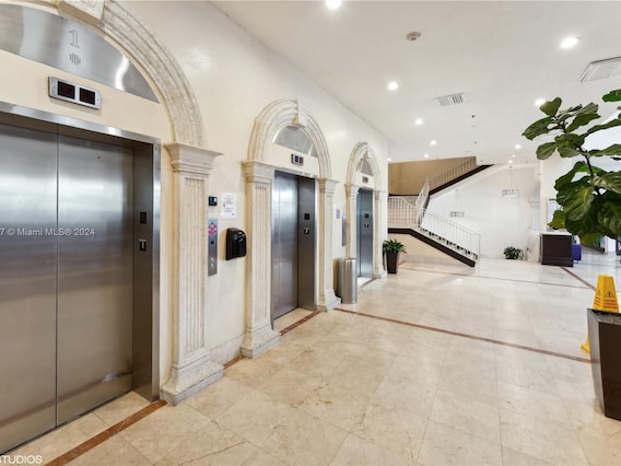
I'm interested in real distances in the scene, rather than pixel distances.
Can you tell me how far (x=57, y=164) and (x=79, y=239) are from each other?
0.58 m

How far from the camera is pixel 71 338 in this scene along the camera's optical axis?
228 cm

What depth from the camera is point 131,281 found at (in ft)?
8.68

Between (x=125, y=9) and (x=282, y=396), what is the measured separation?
3383mm

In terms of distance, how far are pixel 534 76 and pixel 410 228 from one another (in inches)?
256

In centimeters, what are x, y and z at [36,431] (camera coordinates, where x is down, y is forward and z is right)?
(145, 209, -201)

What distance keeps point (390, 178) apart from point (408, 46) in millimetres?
12668

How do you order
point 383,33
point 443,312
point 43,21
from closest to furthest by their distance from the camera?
point 43,21, point 383,33, point 443,312

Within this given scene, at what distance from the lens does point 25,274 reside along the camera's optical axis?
6.61ft

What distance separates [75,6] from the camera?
1.88m

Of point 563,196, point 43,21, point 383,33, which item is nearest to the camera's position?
point 43,21

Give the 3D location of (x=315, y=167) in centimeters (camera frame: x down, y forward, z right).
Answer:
(-105, 473, 7)

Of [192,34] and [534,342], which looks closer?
[192,34]

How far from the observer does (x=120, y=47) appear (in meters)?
2.21

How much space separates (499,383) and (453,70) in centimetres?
412

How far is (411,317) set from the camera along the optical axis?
4685mm

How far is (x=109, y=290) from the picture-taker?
2506mm

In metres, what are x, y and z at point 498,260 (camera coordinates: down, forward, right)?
(1.05, 11.04, 7.00)

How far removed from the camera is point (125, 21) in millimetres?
2176

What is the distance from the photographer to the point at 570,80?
4.65 meters

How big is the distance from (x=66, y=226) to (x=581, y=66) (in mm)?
6475

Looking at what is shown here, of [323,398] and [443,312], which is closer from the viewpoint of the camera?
[323,398]

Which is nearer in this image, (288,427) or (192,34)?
(288,427)
